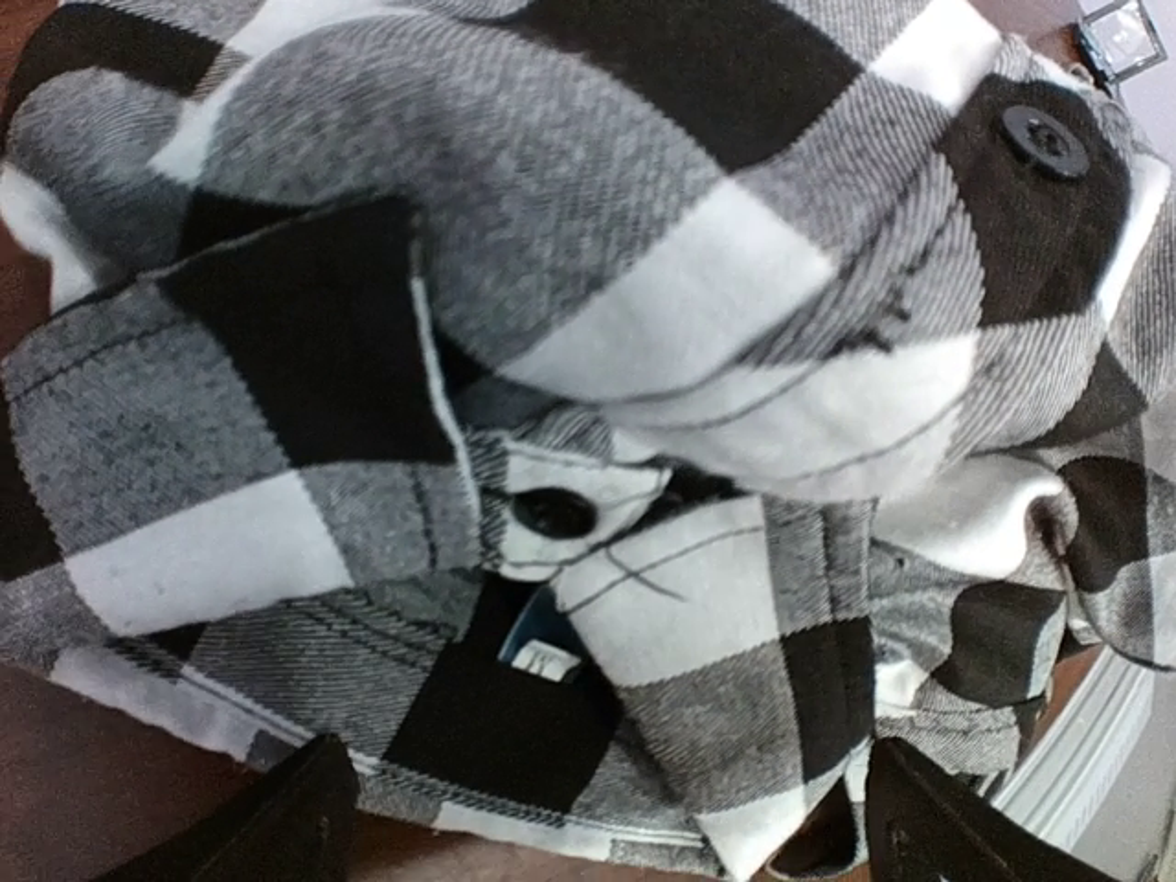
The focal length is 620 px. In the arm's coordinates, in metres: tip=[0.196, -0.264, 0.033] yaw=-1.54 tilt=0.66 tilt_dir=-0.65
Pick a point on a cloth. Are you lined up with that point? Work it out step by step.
Cloth: pixel (721, 276)
Where the gripper would land if it went straight down: (562, 740)
Error right in the image ≈ -0.015 m (as if seen from straight overhead; perspective puts the point's pixel right of the landing spot)
Error up in the image ≈ 0.064 m
Image right, in the arm's axes = (cos(yaw), sin(yaw)) = (cos(-1.54), sin(-1.54)) = (0.031, -1.000)
Image up, in the arm's axes = (-sin(yaw), cos(yaw)) = (1.000, 0.031)
Move = error right · image right + error up · image up = -0.015 · (0.031, -1.000) + 0.064 · (1.000, 0.031) = (0.064, 0.017) m
New position = tip + move = (0.196, -0.264) + (0.064, 0.017) = (0.260, -0.247) m
Length of the move = √(0.064² + 0.017²) = 0.066 m
Lined up (within 0.02 m)? 0.066 ≥ 0.02, so no
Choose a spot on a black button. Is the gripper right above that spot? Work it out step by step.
Black button: pixel (1042, 142)
Where the gripper would land if it went straight down: (562, 740)
Error right in the image ≈ 0.024 m
Error up in the image ≈ 0.087 m
Image right, in the arm's axes = (cos(yaw), sin(yaw)) = (cos(-1.54), sin(-1.54)) = (0.031, -1.000)
Image up, in the arm's axes = (-sin(yaw), cos(yaw)) = (1.000, 0.031)
Move = error right · image right + error up · image up = 0.024 · (0.031, -1.000) + 0.087 · (1.000, 0.031) = (0.088, -0.021) m
New position = tip + move = (0.196, -0.264) + (0.088, -0.021) = (0.284, -0.285) m
Length of the move = √(0.088² + (-0.021)²) = 0.090 m
Lined up (within 0.02 m)? 0.090 ≥ 0.02, so no
